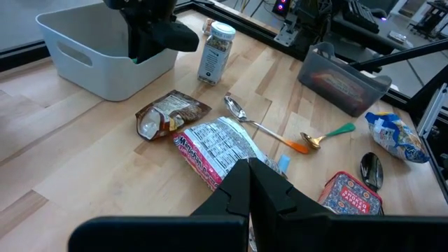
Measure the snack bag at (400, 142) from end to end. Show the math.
Real span: about 13.0 cm
Opposite edges: (370, 112), (420, 162)
Span in the image = sqrt((420 - 370)^2 + (162 - 112)^2) = 71 px
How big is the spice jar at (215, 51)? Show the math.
Real span: about 11.1 cm
Opposite edges: (206, 82), (225, 24)
Span in the image = sqrt((225 - 206)^2 + (82 - 24)^2) = 61 px
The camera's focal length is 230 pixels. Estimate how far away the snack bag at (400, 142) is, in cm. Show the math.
Distance = focal length * real span / span in the image = 230 * 13.0 / 71 = 42.1 cm
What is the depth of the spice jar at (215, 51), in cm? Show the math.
Distance = focal length * real span / span in the image = 230 * 11.1 / 61 = 41.9 cm
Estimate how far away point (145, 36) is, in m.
0.346
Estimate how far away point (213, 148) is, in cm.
27.1
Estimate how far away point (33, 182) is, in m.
0.232
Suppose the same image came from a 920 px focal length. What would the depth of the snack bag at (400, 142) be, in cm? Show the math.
Distance = focal length * real span / span in the image = 920 * 13.0 / 71 = 168.5 cm
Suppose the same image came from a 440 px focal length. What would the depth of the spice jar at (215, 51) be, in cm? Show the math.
Distance = focal length * real span / span in the image = 440 * 11.1 / 61 = 80.1 cm
